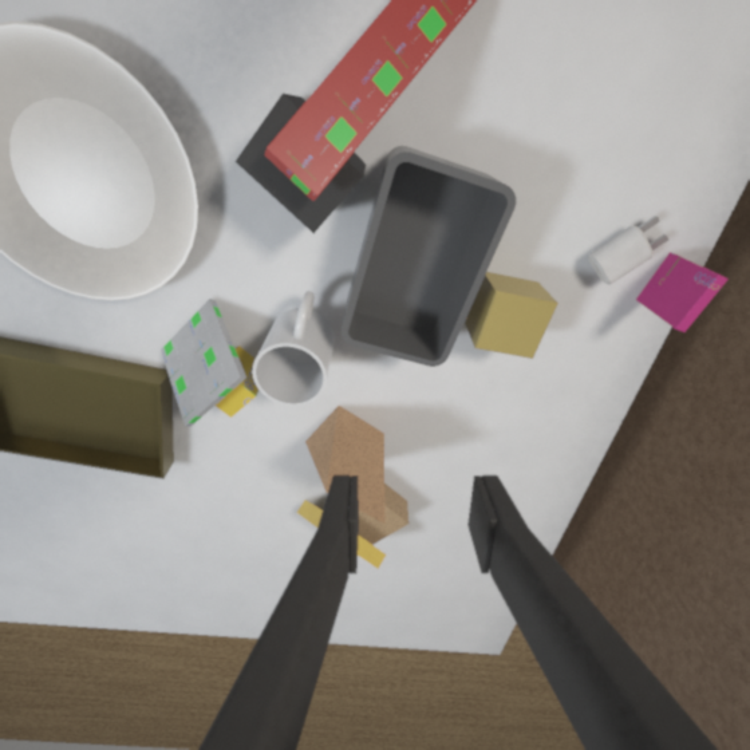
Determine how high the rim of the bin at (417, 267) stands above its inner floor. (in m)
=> 0.06 m.
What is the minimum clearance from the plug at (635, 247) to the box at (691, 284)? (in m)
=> 0.02 m.
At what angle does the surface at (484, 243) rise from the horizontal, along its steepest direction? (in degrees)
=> 89°.
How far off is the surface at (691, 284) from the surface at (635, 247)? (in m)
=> 0.06 m.
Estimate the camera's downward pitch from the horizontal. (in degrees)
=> 58°.
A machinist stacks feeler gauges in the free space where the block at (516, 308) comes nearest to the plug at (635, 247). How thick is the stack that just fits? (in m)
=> 0.05 m.
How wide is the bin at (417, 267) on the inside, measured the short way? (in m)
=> 0.09 m.
